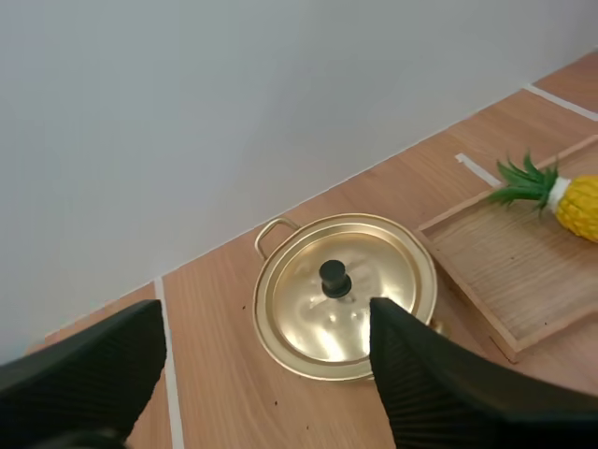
What is the depth separation between the black knob at pixel 334,277 and the spot at 197,196, the farther of the two?

14.4 cm

Distance, the spot at 245,253 to the spot at 4,313?

31.3 cm

In this photo, does the spot at 245,253 lie less than 26 cm from the point the shot was taken from? Write 1 for yes and 0 for no.

0

I'd like the distance from the camera to the spot at 331,427.

32.5 cm

Depth of the spot at 350,430 from the viewer?

31.8 cm

Would the spot at 282,354 be farther from the viewpoint than the spot at 304,170? Write 1 for yes and 0 for no.

0

Between the black knob at pixel 334,277 and the spot at 331,427, what's the distance?

13.9 cm

Where along the depth axis is the spot at 4,313, counting from the camera?

46.0 cm

